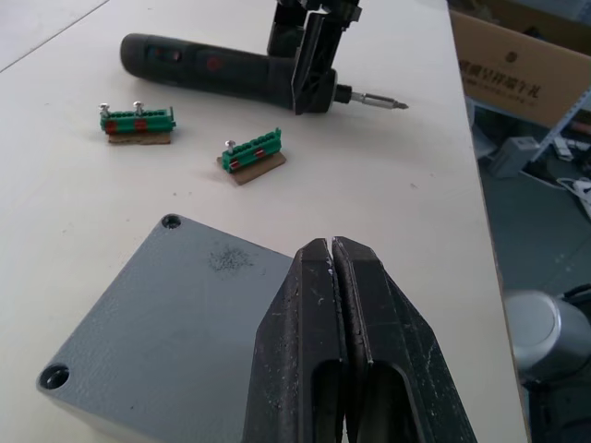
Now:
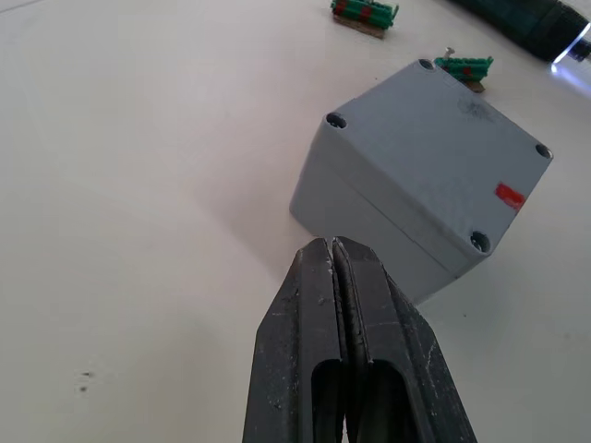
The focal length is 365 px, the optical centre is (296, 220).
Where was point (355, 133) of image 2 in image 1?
[82, 379]
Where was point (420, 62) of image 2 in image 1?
[163, 224]
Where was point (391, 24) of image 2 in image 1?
[173, 124]
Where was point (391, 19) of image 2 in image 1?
[172, 120]
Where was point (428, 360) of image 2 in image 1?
on the gripper
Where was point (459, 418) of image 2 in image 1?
on the gripper
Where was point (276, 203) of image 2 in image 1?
[68, 427]
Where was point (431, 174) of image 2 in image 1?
[178, 392]
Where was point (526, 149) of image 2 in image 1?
hidden
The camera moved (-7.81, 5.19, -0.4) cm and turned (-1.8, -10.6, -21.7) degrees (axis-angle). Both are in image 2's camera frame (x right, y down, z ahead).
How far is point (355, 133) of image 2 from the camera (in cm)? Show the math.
Match in image 1: (82, 379)
Lens distortion: small
With the camera's turn undone = (82, 379) rotated by (1.8, 10.6, 21.7) degrees = (129, 283)
Parallax in x = 129 - 355 = -226 px
Pixels from centre = 129 - 296 = -167 px
Depth = (focal length * move right - pixels from centre * move ahead) / parallax = (365 * (-7.81) - (-167) * (-0.4)) / (-226) = (-2850.65 - 66.8) / (-226) = -2917.45 / (-226) = 12.9 cm
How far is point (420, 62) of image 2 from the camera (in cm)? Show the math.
Match in image 1: (163, 224)
Lens distortion: small
With the camera's turn undone = (163, 224) rotated by (1.8, 10.6, 21.7) degrees = (243, 178)
Parallax in x = 243 - 420 = -177 px
Pixels from centre = 243 - 296 = -53 px
Depth = (focal length * move right - pixels from centre * move ahead) / parallax = (365 * (-7.81) - (-53) * (-0.4)) / (-177) = (-2850.65 - 21.2) / (-177) = -2871.85 / (-177) = 16.2 cm
